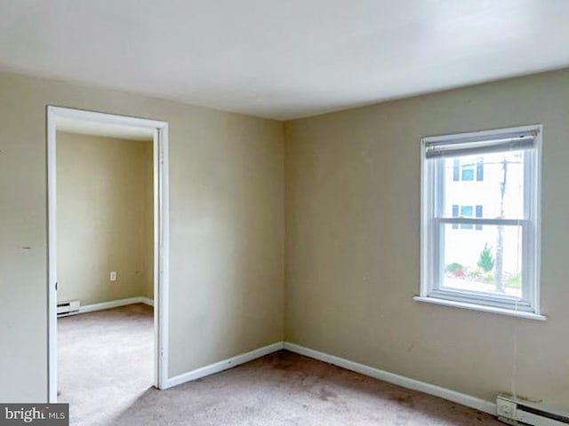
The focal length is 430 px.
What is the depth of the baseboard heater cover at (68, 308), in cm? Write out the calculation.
Endpoints: (56, 310), (80, 305)
Physical span ~ 32.1 cm
Apparent span = sqrt((80 - 56)**2 + (310 - 305)**2) = 25 px
Distance = focal length * physical span / apparent span = 430 * 32.1 / 25 = 552.1 cm
